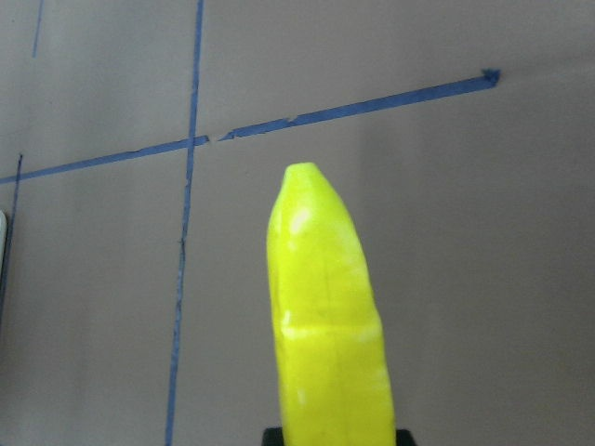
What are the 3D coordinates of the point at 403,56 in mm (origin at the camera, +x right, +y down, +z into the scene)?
(84, -132, 342)

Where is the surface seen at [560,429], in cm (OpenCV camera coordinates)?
(15.5, 12.3, 25.3)

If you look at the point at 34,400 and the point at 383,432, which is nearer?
the point at 383,432

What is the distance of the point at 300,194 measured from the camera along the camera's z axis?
0.143 m

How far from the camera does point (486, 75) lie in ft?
1.000

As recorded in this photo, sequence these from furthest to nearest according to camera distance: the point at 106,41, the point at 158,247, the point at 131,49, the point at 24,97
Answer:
the point at 24,97, the point at 106,41, the point at 131,49, the point at 158,247

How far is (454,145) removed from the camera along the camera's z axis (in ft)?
1.020

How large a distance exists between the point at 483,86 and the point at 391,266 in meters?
0.144

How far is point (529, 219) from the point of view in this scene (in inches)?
10.92

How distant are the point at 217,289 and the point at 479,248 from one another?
0.243 meters

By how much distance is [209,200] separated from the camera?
0.441 metres

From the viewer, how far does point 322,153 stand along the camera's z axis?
0.373 meters

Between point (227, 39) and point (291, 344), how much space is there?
0.411 meters

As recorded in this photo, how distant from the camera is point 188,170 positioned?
1.523 feet

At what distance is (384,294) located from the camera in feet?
1.064

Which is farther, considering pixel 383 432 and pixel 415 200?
pixel 415 200

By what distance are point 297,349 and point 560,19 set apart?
290 millimetres

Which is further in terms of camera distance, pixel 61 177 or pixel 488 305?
pixel 61 177

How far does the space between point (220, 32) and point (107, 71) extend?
0.209 metres

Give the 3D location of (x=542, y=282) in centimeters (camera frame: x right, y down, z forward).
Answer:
(15.3, 3.8, 26.9)

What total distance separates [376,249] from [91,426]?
404 mm

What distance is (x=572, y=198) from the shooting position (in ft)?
0.873

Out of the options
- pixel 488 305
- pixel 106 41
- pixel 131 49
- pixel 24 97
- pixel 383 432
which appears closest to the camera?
pixel 383 432
